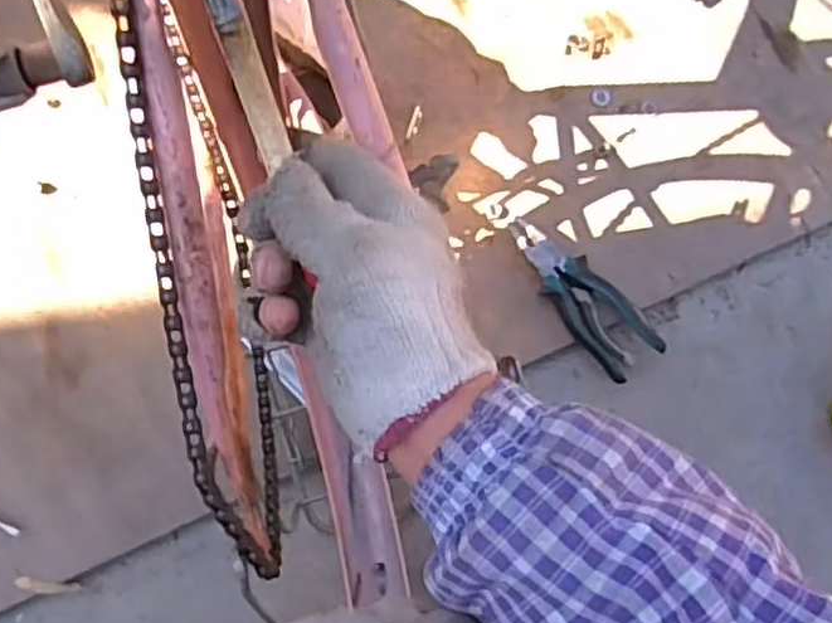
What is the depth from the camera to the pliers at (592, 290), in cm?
82.6
